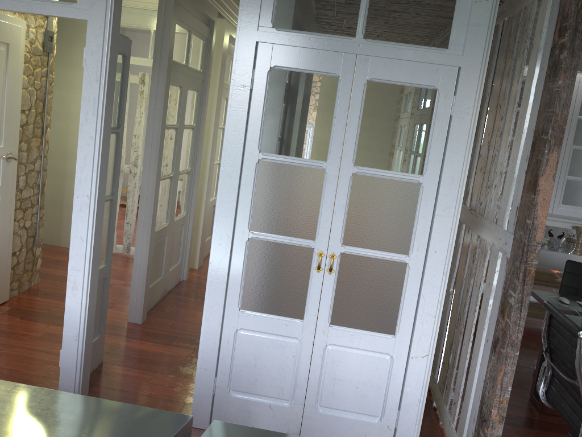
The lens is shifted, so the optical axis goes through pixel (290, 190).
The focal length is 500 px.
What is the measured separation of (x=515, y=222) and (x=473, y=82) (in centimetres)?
73

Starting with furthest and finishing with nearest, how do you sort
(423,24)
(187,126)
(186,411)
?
(187,126) > (186,411) > (423,24)

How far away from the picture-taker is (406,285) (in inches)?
106

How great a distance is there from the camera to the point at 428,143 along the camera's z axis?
259 centimetres

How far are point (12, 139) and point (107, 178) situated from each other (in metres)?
1.36

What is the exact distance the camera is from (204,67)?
16.4ft

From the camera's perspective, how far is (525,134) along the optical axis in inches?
102

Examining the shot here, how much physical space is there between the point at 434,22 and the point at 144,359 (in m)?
2.90

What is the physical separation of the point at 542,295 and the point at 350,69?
102 inches

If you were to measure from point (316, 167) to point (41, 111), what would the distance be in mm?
2901

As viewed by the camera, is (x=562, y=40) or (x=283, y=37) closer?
(x=562, y=40)

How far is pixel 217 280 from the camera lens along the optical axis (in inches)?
109

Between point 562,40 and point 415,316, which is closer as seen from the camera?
point 562,40

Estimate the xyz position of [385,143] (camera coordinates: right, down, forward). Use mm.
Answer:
(492, -242, 2615)

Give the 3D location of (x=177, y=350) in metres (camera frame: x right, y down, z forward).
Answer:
(-0.86, 1.20, 3.78)

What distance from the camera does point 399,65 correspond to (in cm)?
254

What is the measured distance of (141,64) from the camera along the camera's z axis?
552cm

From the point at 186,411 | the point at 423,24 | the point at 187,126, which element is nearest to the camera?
the point at 423,24

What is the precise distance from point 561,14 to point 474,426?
2104 mm

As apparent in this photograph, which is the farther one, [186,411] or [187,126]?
[187,126]

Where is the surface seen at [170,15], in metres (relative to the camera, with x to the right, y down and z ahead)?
(-0.91, -1.32, 3.81)

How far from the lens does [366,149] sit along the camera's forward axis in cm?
263

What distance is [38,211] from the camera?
14.7 ft
